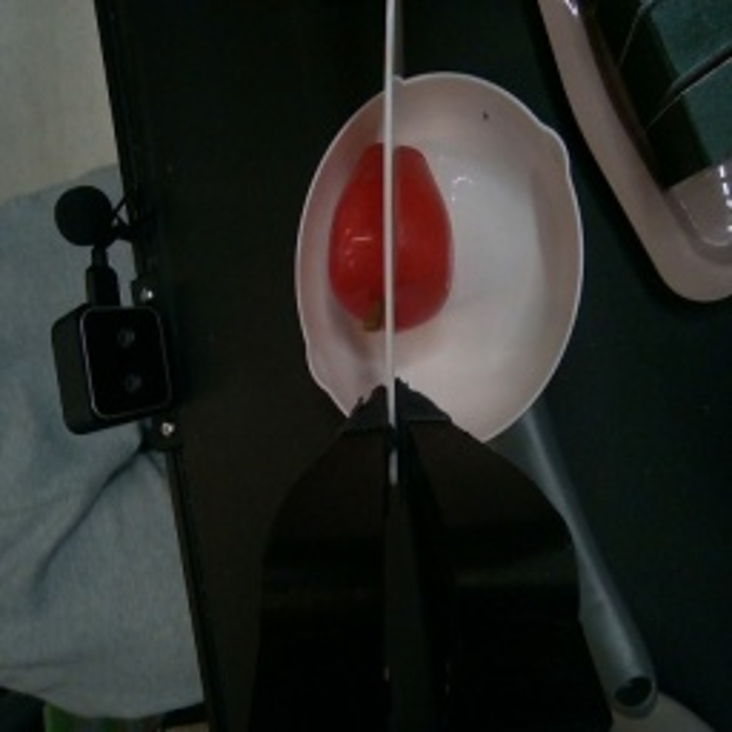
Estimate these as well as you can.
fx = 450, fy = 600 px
Point to the white handled bowl. Answer "NOT_FOUND" if you can't see it.
=> [527, 318]
